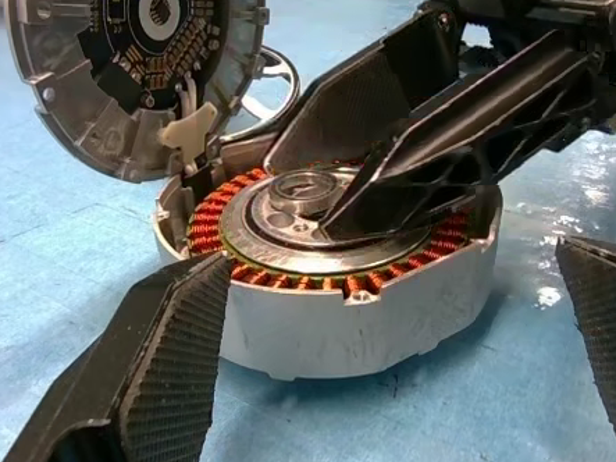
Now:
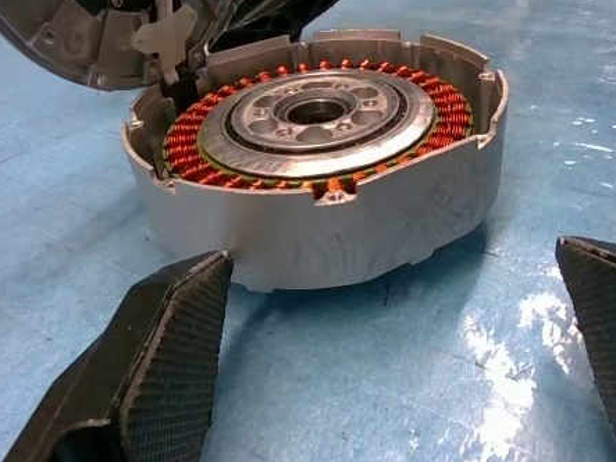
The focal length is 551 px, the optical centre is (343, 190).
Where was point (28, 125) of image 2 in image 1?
[44, 197]
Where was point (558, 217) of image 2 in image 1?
[549, 315]
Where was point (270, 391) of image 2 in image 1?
out of view
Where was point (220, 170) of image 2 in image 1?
[246, 263]
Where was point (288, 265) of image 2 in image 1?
[310, 358]
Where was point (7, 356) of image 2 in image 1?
hidden
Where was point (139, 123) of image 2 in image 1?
[165, 213]
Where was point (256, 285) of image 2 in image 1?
[278, 373]
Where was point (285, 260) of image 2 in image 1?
[308, 354]
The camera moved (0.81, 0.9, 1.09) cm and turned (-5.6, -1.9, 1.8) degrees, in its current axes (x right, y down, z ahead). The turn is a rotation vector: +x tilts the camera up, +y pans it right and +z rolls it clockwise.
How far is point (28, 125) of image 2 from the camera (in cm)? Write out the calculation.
Same point in image 1: (44, 197)
Lens distortion: small
Corrected for the turn = (44, 197) rotated by (5.6, 1.9, -1.8) degrees = (66, 152)
Disparity in x = 66 - 28 = 38 px
Pixels from centre = 66 - 343 = -277 px
Depth = (focal length · move right - pixels from centre · move ahead) / disparity = (551 · 0.81 - (-277) · 1.09) / 38 = (446.31 - (-301.93)) / 38 = 748.24 / 38 = 19.7 cm
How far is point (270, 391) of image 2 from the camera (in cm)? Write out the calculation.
Same point in image 1: out of view, so can't triangulate
Estimated depth ≈ 9.8 cm
